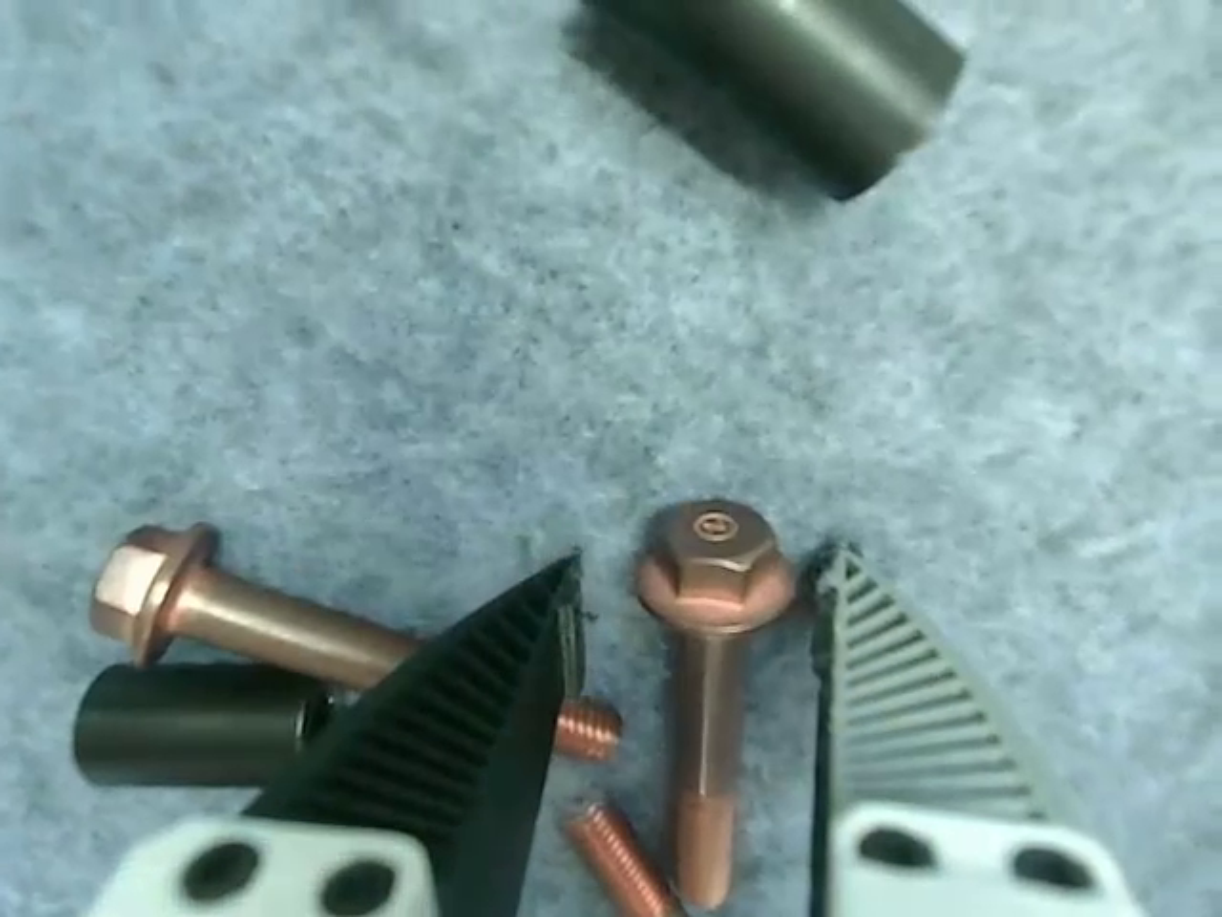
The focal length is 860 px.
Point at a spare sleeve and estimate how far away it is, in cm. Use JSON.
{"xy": [182, 723], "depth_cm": 11.9}
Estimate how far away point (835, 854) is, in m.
0.071
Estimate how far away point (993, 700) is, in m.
0.086
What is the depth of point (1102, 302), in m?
0.103
